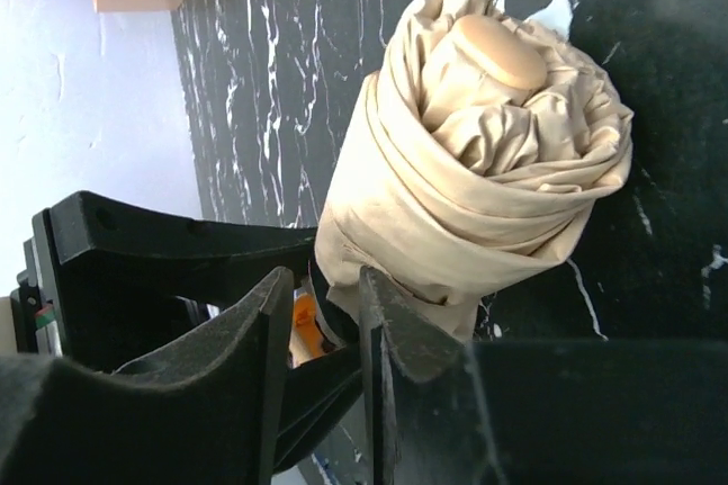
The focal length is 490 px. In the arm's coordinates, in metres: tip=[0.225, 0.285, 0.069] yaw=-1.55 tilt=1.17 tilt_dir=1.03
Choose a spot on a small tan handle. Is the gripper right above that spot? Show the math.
Small tan handle: at (486, 41)
Spot straight below the gripper: (339, 274)
Gap right in the image ≈ 0.036 m
Gap up in the image ≈ 0.068 m
Image right, in the arm's axes = (cos(yaw), sin(yaw)) = (cos(-1.55), sin(-1.55)) = (0.021, -1.000)
Image up, in the arm's axes = (-sin(yaw), cos(yaw)) = (1.000, 0.021)
Move = gap right · image right + gap up · image up = 0.036 · (0.021, -1.000) + 0.068 · (1.000, 0.021) = (0.069, -0.035) m
Target = tip + move = (0.225, 0.285) + (0.069, -0.035) = (0.294, 0.250) m
Distance to move = √(0.069² + (-0.035)²) = 0.077 m
Lined up (within 0.02 m)? 0.077 ≥ 0.02, so no
